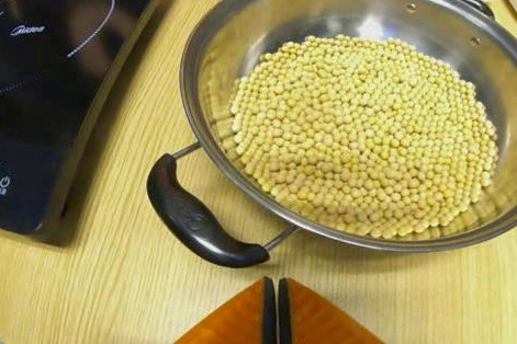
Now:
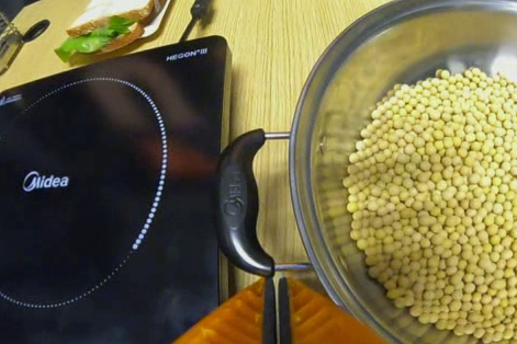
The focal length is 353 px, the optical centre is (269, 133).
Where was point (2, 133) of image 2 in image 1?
[6, 10]
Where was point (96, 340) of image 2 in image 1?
[17, 105]
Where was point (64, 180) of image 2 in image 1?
[40, 28]
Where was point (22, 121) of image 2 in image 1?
[23, 3]
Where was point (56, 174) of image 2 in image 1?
[36, 26]
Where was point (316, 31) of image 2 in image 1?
out of view
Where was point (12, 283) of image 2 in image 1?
out of view
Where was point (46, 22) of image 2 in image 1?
out of view
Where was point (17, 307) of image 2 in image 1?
out of view
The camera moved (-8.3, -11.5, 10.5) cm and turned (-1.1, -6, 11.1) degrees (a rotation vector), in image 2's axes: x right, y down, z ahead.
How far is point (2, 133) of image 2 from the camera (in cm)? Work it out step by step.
In image 1: (6, 10)
Lens distortion: too large to triangulate
Depth by eye ≈ 24.2 cm
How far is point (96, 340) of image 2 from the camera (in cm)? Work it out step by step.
In image 1: (17, 105)
Lens distortion: too large to triangulate
Depth by eye ≈ 13.8 cm
